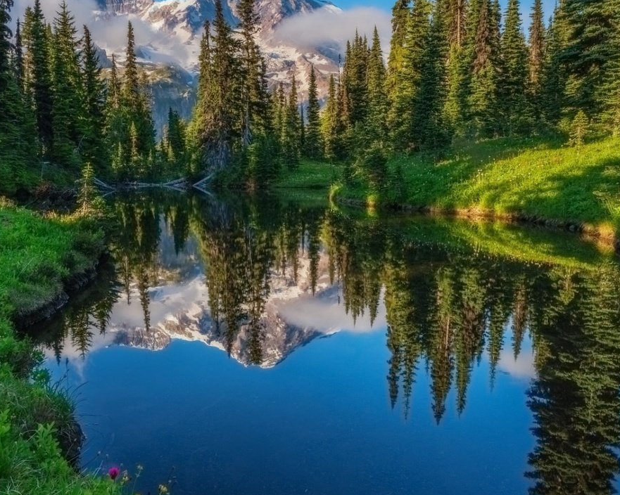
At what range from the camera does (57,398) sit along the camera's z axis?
23.0ft

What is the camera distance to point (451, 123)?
164ft

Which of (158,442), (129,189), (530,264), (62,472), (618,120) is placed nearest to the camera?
(62,472)

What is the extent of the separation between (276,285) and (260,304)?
2.36m

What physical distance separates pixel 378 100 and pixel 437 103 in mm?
11856

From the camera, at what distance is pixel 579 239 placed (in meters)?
23.9

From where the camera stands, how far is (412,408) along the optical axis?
339 inches

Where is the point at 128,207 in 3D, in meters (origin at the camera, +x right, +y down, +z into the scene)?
(-14.29, -3.08, 43.64)

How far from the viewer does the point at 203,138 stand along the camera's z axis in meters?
69.4

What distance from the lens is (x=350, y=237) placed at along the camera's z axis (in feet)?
88.4

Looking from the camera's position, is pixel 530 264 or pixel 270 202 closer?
pixel 530 264

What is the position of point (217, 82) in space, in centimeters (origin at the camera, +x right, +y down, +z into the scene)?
(-1044, -1873, 6354)

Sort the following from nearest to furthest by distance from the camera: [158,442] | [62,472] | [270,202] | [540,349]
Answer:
[62,472], [158,442], [540,349], [270,202]

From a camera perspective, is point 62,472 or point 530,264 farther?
point 530,264

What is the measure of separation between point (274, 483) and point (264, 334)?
636 cm

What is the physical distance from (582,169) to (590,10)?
537 inches

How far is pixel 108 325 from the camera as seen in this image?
13218mm

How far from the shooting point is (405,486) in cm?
641

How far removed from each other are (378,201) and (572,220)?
16731mm

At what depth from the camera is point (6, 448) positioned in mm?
4463

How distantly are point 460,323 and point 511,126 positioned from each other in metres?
35.2

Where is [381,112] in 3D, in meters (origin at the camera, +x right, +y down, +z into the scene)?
(7.17, -13.28, 54.27)

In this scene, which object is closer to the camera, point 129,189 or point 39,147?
point 39,147
